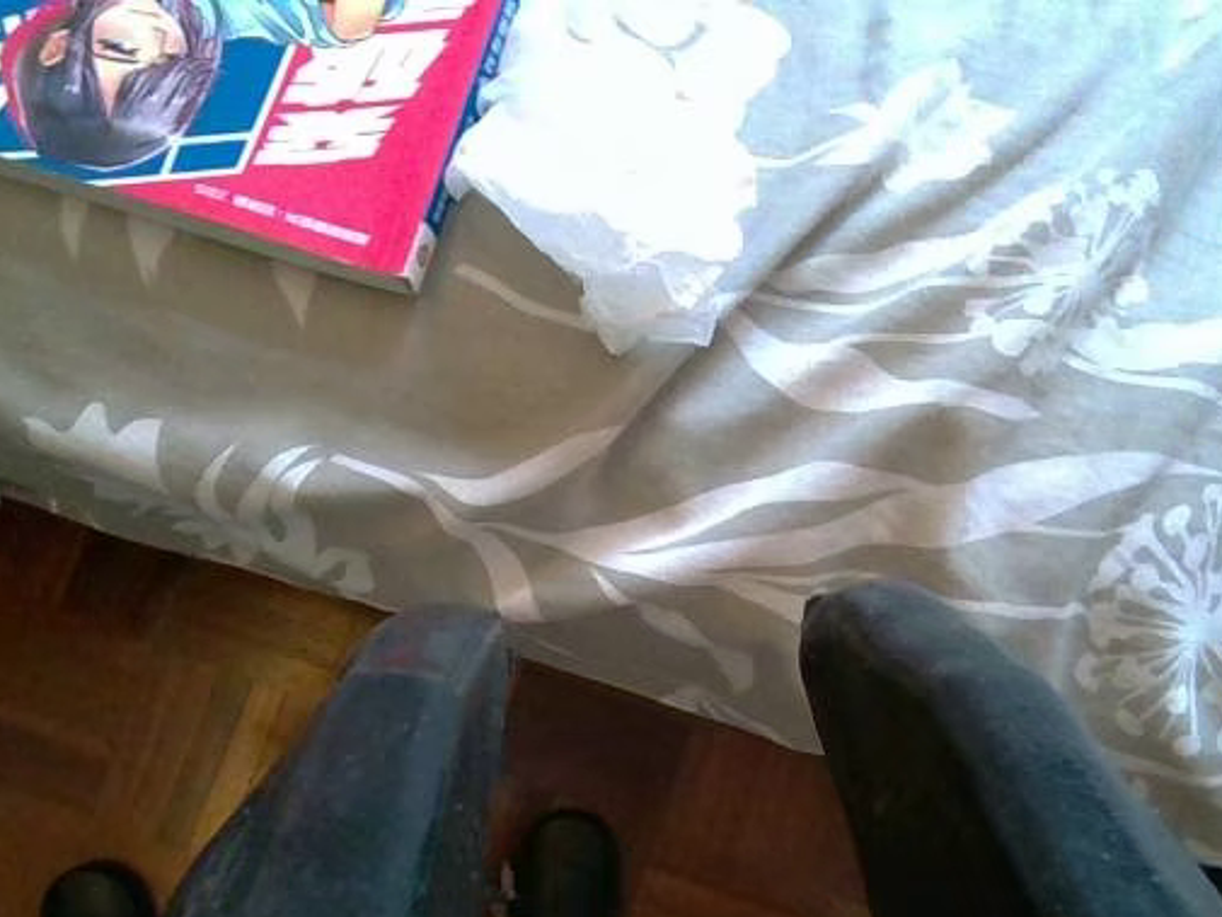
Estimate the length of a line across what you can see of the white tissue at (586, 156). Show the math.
Real size ≈ 7.8 cm
Edge pixels: (469, 131), (755, 193)
Size in the image = √((755 − 469)² + (193 − 131)²) = 293 px
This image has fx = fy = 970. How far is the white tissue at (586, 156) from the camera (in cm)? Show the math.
Depth = focal length × real size ÷ size in the image = 970 × 7.8 ÷ 293 = 25.8 cm
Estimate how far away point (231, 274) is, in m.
0.275
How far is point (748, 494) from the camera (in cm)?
27.9
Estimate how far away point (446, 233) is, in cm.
26.4
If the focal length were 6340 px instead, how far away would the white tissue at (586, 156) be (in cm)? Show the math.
Depth = focal length × real size ÷ size in the image = 6340 × 7.8 ÷ 293 = 168.8 cm
